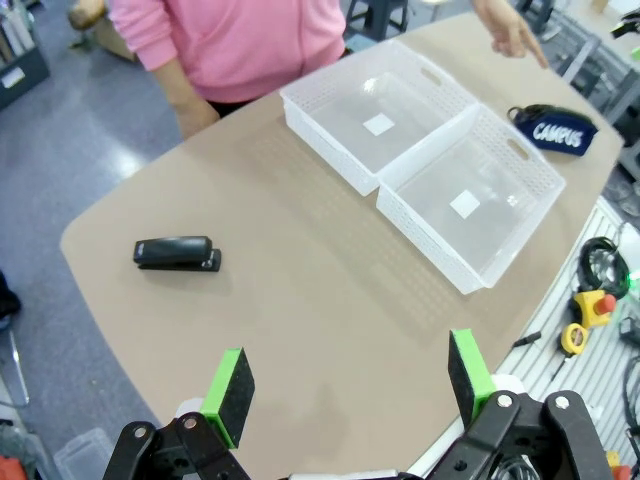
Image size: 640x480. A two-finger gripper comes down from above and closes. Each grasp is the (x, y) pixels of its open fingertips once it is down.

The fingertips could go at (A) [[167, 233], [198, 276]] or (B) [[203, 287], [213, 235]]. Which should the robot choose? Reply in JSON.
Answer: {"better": "A", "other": "off_balance"}

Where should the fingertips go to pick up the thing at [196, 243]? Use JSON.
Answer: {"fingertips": [[166, 278], [182, 234]]}

